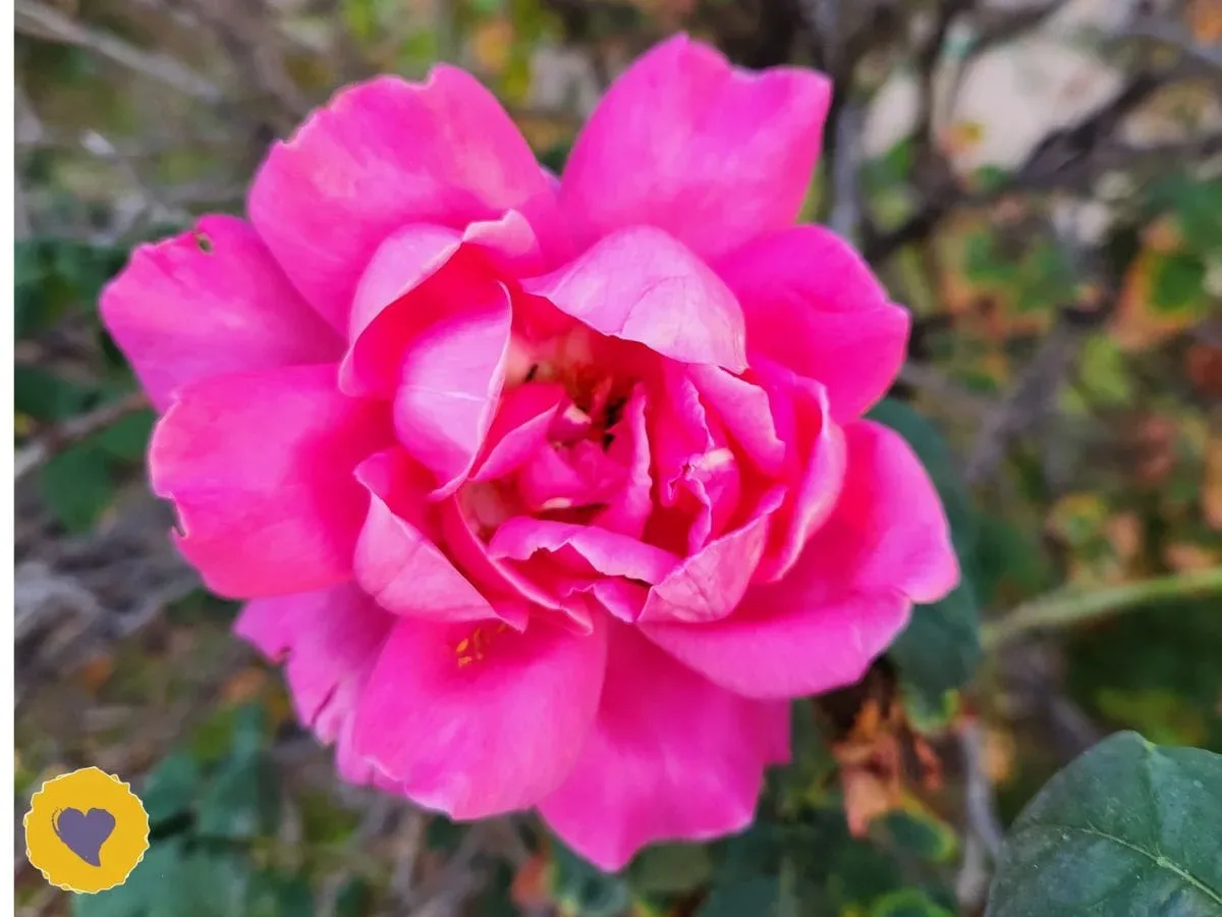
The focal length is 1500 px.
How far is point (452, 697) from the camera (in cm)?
15.8
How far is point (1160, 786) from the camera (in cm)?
14.2
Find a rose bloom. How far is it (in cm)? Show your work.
Location: (542, 440)
Endpoints: (255, 190), (841, 685)
Apparent size = √((841 − 255)² + (685 − 190)²) = 767 px
Actual size ≈ 8.1 cm
Depth = focal length × actual size ÷ apparent size = 1500 × 8.1 ÷ 767 = 15.8 cm
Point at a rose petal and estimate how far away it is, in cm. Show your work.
Location: (390, 177)
Endpoints: (258, 228), (517, 130)
Apparent size = √((517 − 258)² + (228 − 130)²) = 277 px
Actual size ≈ 2.9 cm
Depth = focal length × actual size ÷ apparent size = 1500 × 2.9 ÷ 277 = 15.7 cm
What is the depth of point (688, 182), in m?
0.16
